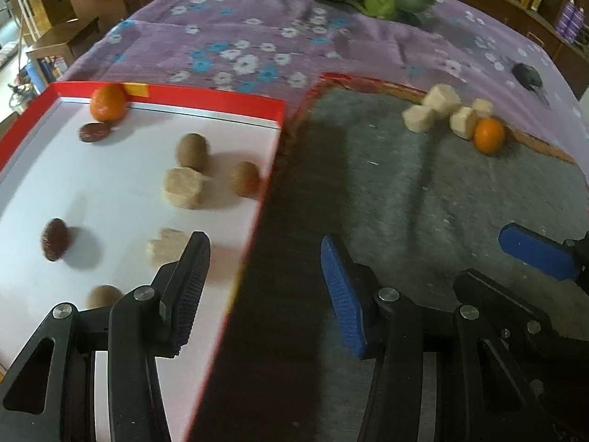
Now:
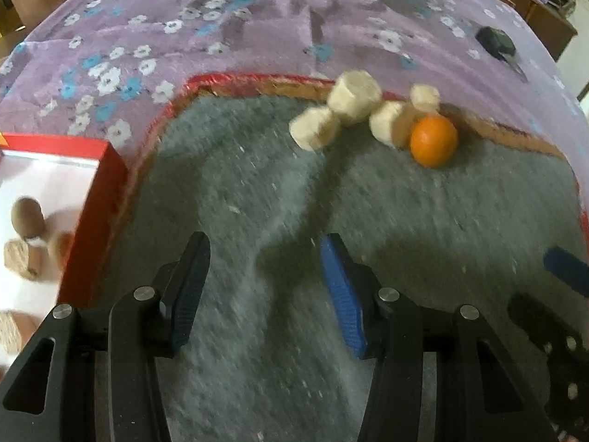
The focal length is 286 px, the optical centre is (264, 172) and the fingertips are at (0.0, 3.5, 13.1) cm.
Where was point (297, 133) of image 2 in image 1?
[409, 119]
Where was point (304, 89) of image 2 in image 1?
[406, 93]
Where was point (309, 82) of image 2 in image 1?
[408, 89]
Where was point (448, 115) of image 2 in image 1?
[498, 121]
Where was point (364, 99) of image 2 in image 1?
[450, 102]
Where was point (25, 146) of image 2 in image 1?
[175, 98]
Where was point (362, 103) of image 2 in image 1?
[449, 104]
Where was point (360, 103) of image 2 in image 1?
[448, 104]
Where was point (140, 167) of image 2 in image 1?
[298, 128]
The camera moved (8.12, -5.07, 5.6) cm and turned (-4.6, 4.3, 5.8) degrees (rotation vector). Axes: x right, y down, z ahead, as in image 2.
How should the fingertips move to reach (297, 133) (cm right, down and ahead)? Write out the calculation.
Match in image 1: (409, 119)
Lens distortion: too large to triangulate
Depth by eye ≈ 16.1 cm
Right of the camera = (x − centre x) × depth / focal length = (297 − 264) × 16.1 / 286 = 1.9 cm
Down from the camera = (y − centre y) × depth / focal length = (133 − 172) × 16.1 / 286 = -2.2 cm
From the fingertips = (right, down, depth) − fingertips = (1.9, -2.2, 16.1) − (0.0, 3.5, 13.1) = (1.9, -5.7, 3.0) cm
If I closed now, would that point be between the fingertips? no
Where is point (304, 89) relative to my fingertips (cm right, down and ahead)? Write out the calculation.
Match in image 1: (406, 93)
Lens distortion: too large to triangulate
Depth by eye ≈ 18.8 cm
Right of the camera ≈ 2.7 cm
Down from the camera ≈ -5.7 cm
From the fingertips = (right, down, depth) − fingertips = (2.7, -5.7, 18.8) − (0.0, 3.5, 13.1) = (2.7, -9.2, 5.7) cm
If I closed now, would that point be between the fingertips? no
